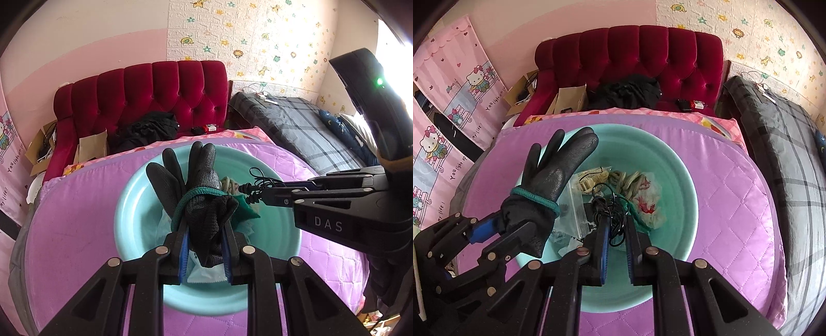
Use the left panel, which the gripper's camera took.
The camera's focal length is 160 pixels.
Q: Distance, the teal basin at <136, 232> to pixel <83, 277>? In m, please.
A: Approximately 0.160 m
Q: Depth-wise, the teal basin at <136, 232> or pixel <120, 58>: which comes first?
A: The teal basin at <136, 232>
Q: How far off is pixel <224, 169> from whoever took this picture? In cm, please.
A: Approximately 29.6 cm
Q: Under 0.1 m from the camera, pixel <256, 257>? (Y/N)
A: Y
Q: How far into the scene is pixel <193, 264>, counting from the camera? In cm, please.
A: Approximately 21.5 cm
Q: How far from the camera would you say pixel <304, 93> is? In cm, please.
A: Approximately 146.5 cm
